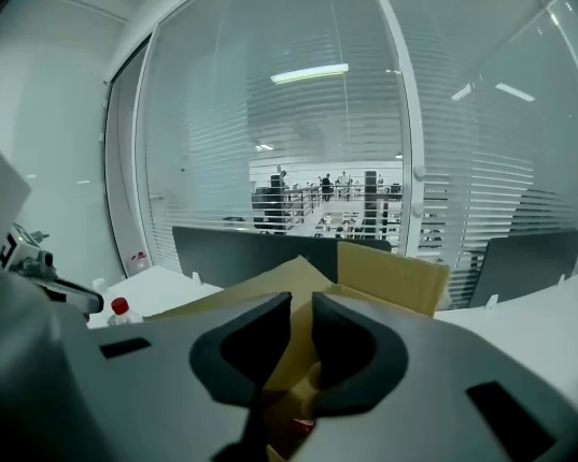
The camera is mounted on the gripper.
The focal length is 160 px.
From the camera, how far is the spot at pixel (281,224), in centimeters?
It's roughly 53.3 centimeters from the lens.

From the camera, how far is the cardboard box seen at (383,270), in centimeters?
It's roughly 21.6 centimeters from the lens.

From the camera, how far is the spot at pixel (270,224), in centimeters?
It's roughly 54.7 centimeters from the lens.

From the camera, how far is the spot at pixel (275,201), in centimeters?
It's roughly 52.0 centimeters from the lens.

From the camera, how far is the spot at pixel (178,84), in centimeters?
It's roughly 48.8 centimeters from the lens.

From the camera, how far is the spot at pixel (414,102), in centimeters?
It's roughly 25.4 centimeters from the lens.

